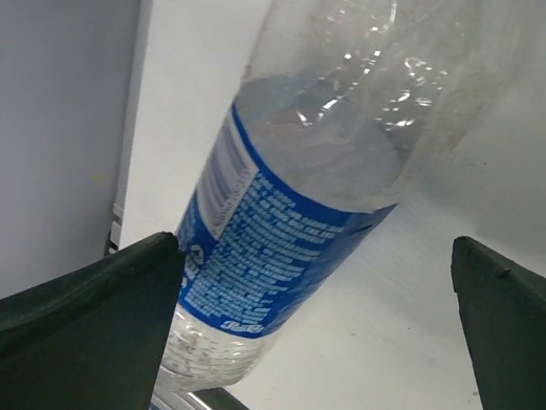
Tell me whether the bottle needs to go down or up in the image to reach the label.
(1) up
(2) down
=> (2) down
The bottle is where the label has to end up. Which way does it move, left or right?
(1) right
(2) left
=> (1) right
